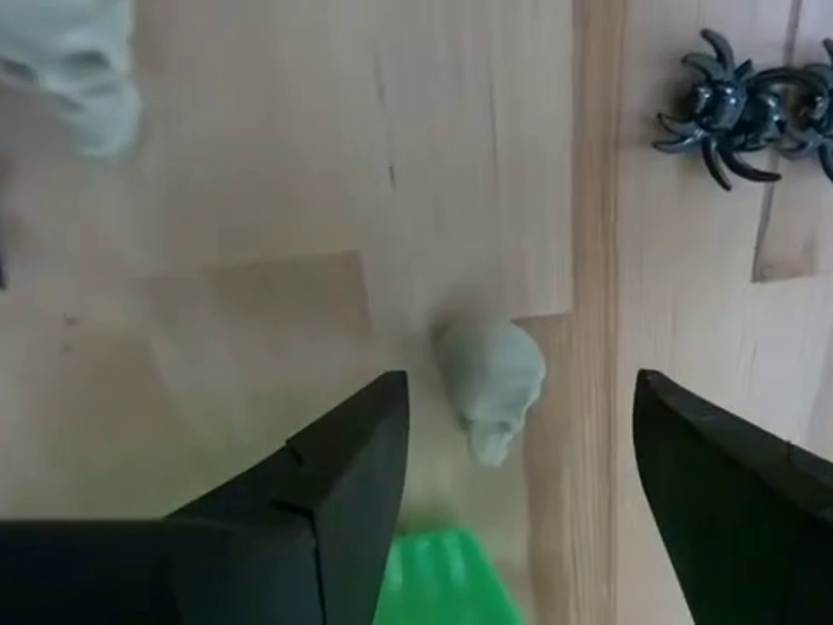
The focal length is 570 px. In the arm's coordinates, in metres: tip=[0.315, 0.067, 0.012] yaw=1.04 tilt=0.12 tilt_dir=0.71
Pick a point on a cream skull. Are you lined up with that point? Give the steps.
Cream skull: at (491, 382)
Going straight down, the gripper lands at: (523, 376)
Gap right in the picture ≈ -0.007 m
Gap up in the picture ≈ 0.000 m
Picture right, in the arm's axes = (cos(yaw), sin(yaw)) = (cos(1.04), sin(1.04)) = (0.506, 0.862)
Picture up, in the arm's axes = (-sin(yaw), cos(yaw)) = (-0.862, 0.506)
Move = gap right × picture right + gap up × picture up = -0.007 × (0.506, 0.862) + 0.000 × (-0.862, 0.506) = (-0.004, -0.006) m
New position = tip + move = (0.315, 0.067) + (-0.004, -0.006) = (0.311, 0.061) m
Length of the move = √((-0.004)² + (-0.006)²) = 0.007 m
Lined up (within 0.02 m)? 0.007 < 0.02, so yes
